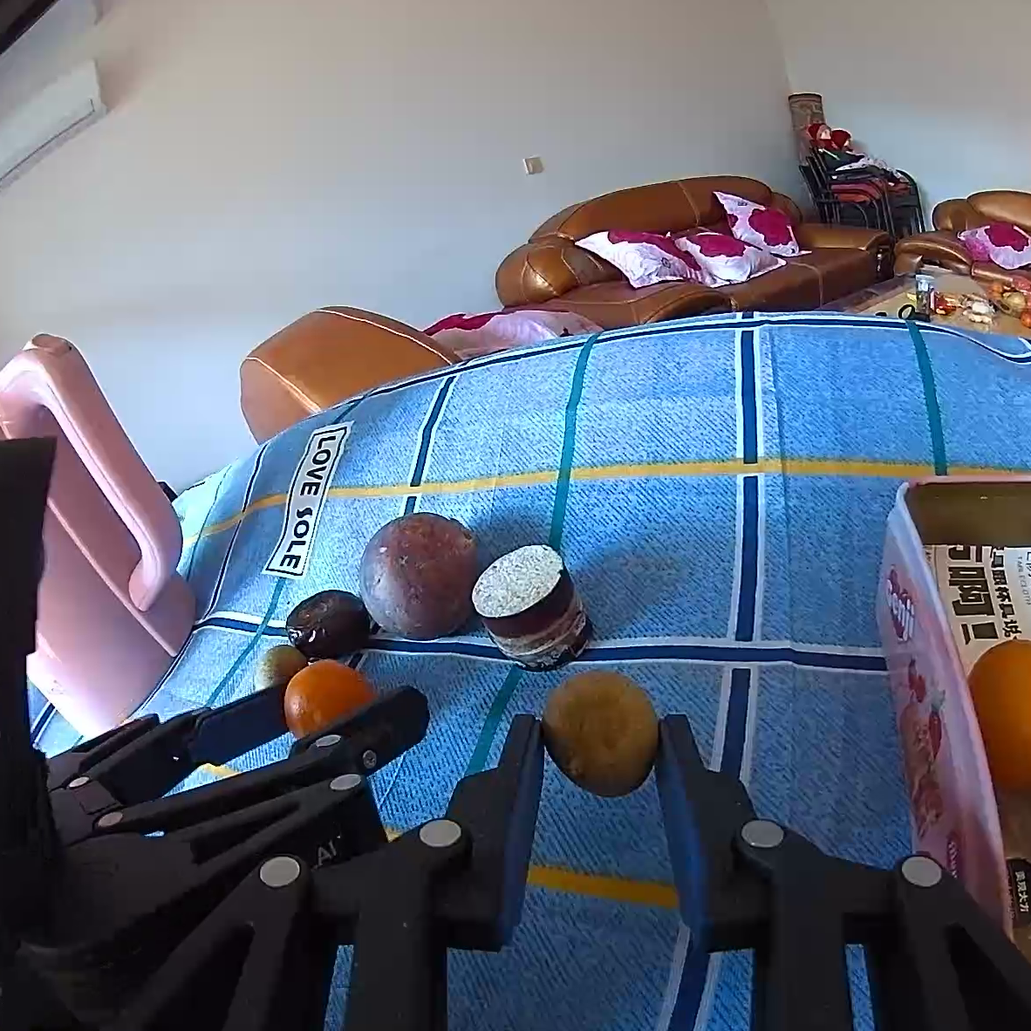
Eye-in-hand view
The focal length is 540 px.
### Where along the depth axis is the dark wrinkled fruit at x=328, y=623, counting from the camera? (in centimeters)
around 20.5 cm

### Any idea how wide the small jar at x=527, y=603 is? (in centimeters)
around 3.1 cm

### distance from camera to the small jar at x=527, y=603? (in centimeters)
around 16.8 cm

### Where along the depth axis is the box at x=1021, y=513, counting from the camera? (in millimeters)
around 138 mm

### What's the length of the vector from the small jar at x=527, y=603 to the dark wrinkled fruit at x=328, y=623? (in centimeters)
around 9.8 cm

